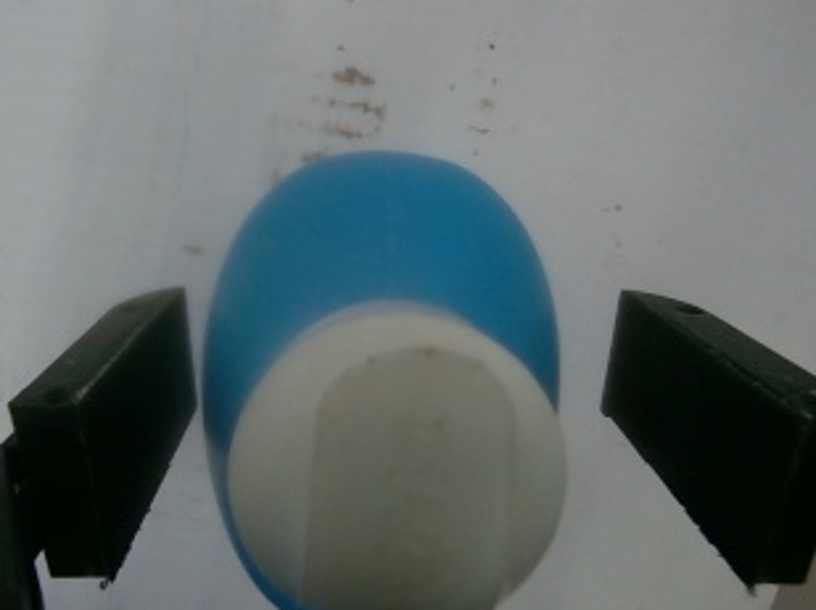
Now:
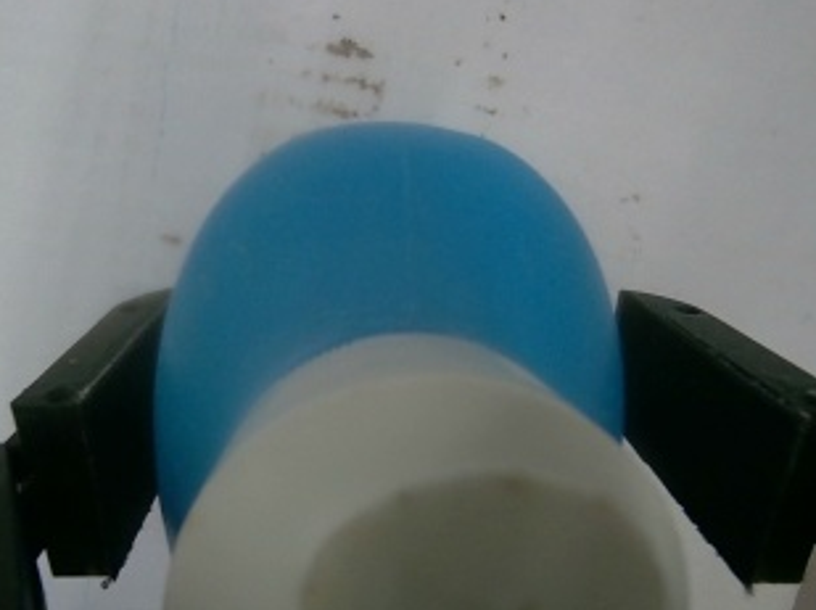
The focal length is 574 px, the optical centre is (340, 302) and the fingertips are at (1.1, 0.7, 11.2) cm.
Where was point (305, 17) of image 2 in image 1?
[313, 48]
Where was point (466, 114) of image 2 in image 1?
[459, 134]
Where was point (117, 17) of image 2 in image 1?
[143, 50]
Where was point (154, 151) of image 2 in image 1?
[177, 170]
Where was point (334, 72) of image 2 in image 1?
[339, 98]
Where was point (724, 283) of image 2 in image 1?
[703, 286]
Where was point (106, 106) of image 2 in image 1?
[133, 130]
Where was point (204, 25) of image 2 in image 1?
[222, 57]
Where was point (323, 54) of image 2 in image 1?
[330, 81]
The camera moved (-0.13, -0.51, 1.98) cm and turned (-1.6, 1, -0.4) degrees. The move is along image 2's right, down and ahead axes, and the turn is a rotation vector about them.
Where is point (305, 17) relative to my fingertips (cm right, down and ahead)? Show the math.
In image 1: (313, 48)
Lens distortion: small, but the shift is too small to rely on once the turn is undone
Estimated depth ≈ 20.2 cm
Right of the camera = (x - centre x) · depth / focal length = (305 - 340) · 20.2 / 574 = -1.2 cm
Down from the camera = (y - centre y) · depth / focal length = (17 - 302) · 20.2 / 574 = -10.0 cm
Offset = (right, down, depth) - fingertips = (-1.2, -10.0, 20.2) - (1.1, 0.7, 11.2) = (-2.3, -10.7, 9.0) cm
Is that point where the fingertips would close? no
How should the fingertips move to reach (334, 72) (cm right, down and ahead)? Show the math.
In image 1: (339, 98)
Lens distortion: small
Corrected for the turn = (339, 98) rotated by (1.6, -1, 0.4) degrees = (330, 80)
Parallax in y = 80 - 72 = 8 px, too small to triangulate
Estimated depth ≈ 20.5 cm
Right of the camera = (x - centre x) · depth / focal length = (334 - 340) · 20.5 / 574 = -0.2 cm
Down from the camera = (y - centre y) · depth / focal length = (72 - 302) · 20.5 / 574 = -8.2 cm
Offset = (right, down, depth) - fingertips = (-0.2, -8.2, 20.5) - (1.1, 0.7, 11.2) = (-1.3, -8.9, 9.3) cm
Is that point where the fingertips would close? no
